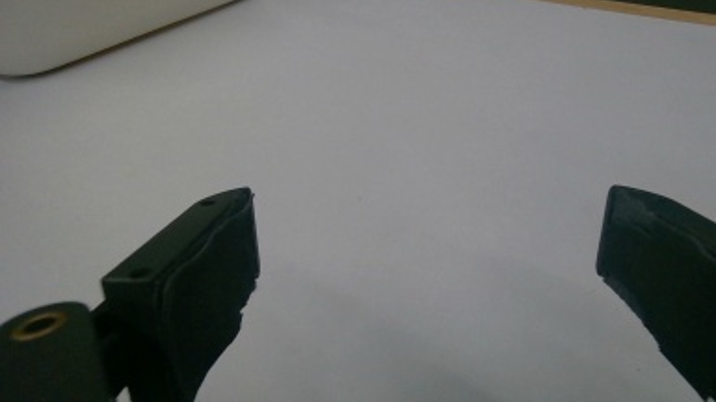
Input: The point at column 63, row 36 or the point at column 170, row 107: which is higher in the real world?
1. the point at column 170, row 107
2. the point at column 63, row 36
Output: 2
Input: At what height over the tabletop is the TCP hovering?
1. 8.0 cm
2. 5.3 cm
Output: 2
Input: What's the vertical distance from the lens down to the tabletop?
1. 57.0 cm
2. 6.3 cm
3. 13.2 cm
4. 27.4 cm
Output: 3
